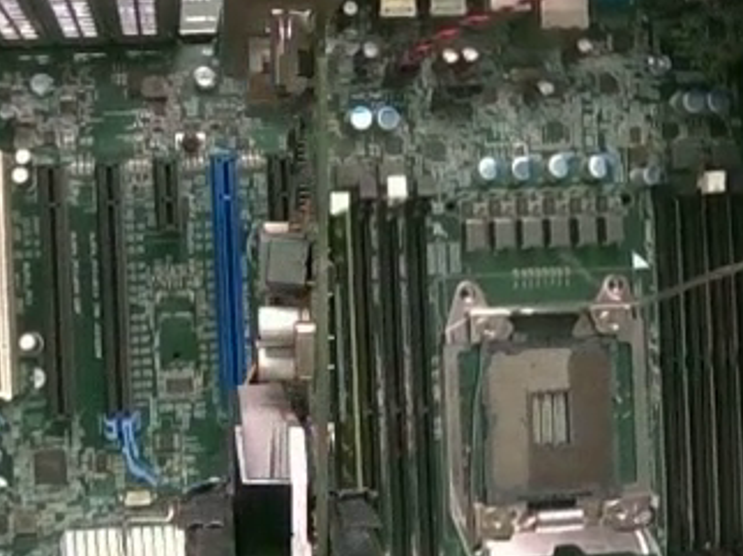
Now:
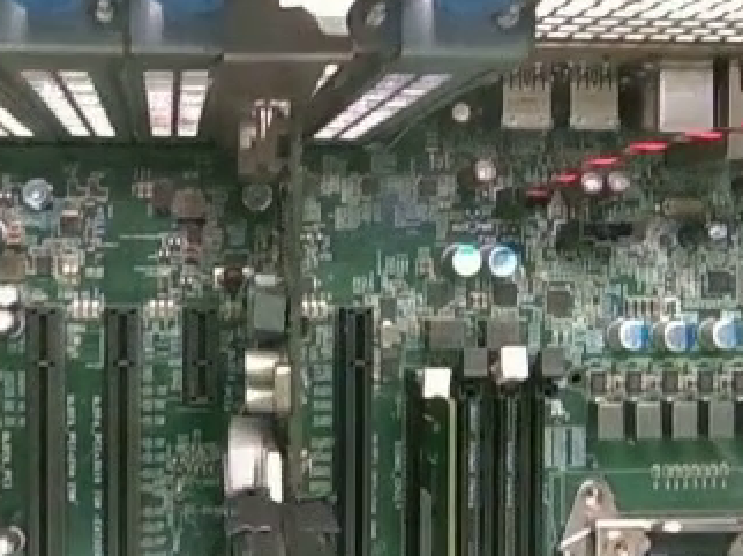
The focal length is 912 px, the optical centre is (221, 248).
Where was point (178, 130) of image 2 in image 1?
[142, 28]
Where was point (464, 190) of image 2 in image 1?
[359, 68]
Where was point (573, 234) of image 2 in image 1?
[440, 95]
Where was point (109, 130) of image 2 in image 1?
[93, 31]
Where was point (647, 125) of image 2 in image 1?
[485, 9]
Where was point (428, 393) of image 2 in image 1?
[334, 212]
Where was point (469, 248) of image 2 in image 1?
[363, 109]
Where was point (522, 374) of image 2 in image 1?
[403, 194]
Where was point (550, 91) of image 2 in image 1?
out of view
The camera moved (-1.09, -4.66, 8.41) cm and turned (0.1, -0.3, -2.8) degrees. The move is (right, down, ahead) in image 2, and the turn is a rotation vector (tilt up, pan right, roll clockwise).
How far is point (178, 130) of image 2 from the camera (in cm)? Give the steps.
Same point in image 1: (142, 28)
Lens distortion: small
Corrected for the turn = (142, 28) rotated by (-0.1, 0.3, 2.8) degrees = (158, 26)
Shift in y = 26 - 130 = -104 px
Pixels from centre = 26 - 248 = -222 px
Depth = (focal length * move down - pixels from centre * move ahead) / shift = (912 * (-4.66) - (-222) * 8.41) / (-104) = (-4249.92 - (-1867.02)) / (-104) = -2382.9 / (-104) = 22.9 cm
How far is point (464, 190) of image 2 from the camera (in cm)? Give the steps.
Same point in image 1: (359, 68)
Lens distortion: small
Corrected for the turn = (359, 68) rotated by (-0.1, 0.3, 2.8) degrees = (372, 77)
Shift in y = 77 - 190 = -113 px
Pixels from centre = 77 - 248 = -171 px
Depth = (focal length * move down - pixels from centre * move ahead) / shift = (912 * (-4.66) - (-171) * 8.41) / (-113) = (-4249.92 - (-1438.11)) / (-113) = -2811.81 / (-113) = 24.9 cm
